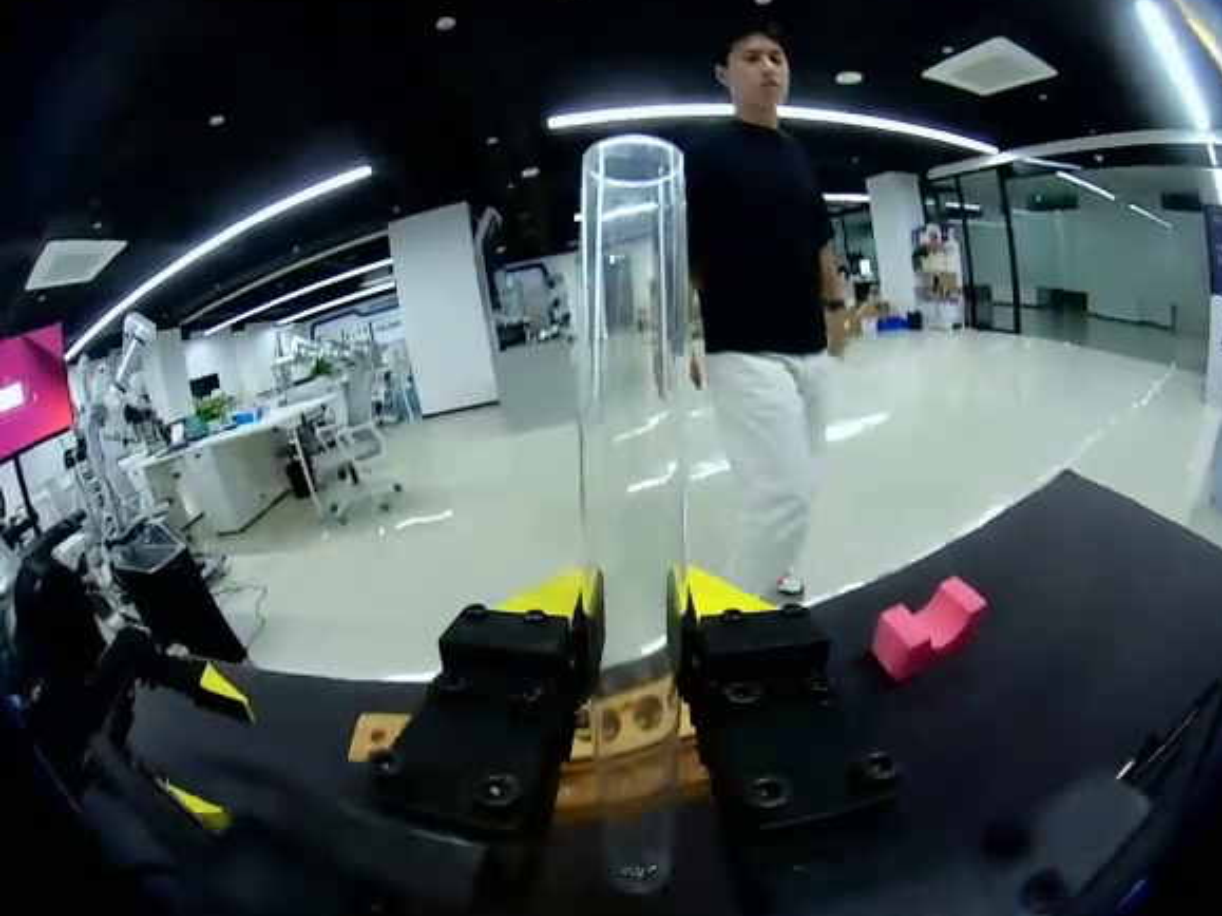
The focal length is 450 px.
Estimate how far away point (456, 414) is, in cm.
470.1
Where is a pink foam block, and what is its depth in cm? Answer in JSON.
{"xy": [912, 640], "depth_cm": 22.6}
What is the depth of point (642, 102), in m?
3.246
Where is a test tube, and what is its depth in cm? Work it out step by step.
Location: (636, 277)
Edges: (583, 514), (682, 514)
Size in pixels = 682 - 583 = 99 px
Physical size ~ 2.1 cm
Distance from the camera = focal length * physical size / size in pixels = 450 * 2.1 / 99 = 9.5 cm
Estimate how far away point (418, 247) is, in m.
4.229
